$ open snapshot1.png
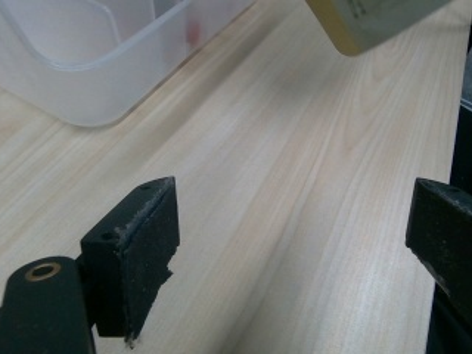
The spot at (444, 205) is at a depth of 7.6 cm.
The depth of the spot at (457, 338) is 20.0 cm.
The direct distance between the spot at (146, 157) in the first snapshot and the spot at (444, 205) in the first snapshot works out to 14.8 cm.
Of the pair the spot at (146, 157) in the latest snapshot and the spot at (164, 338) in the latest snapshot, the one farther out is the spot at (146, 157) in the latest snapshot.
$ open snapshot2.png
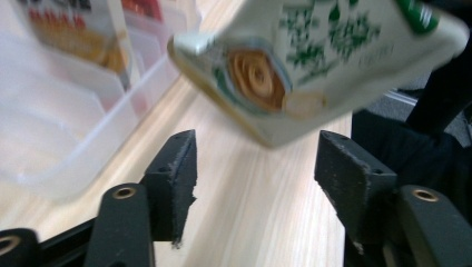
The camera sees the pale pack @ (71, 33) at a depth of 16.5 cm.
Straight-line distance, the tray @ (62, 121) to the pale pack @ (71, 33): 8.7 cm.
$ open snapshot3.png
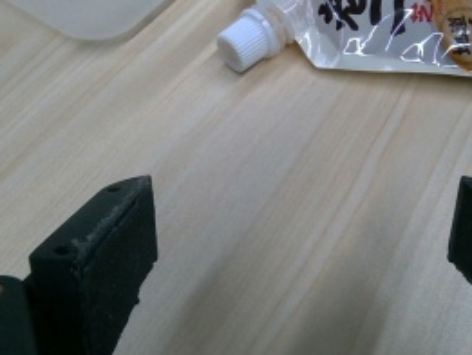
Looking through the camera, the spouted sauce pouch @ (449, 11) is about 15.0 cm away.
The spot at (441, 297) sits 11.9 cm from the camera.
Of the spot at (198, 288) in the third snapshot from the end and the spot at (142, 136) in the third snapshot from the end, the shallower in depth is the spot at (198, 288) in the third snapshot from the end.
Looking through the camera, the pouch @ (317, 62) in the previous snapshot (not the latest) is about 13.9 cm away.
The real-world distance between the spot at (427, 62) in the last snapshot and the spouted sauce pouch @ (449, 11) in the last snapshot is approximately 2.3 cm.
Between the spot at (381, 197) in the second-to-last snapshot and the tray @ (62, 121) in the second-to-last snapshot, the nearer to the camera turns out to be the spot at (381, 197) in the second-to-last snapshot.
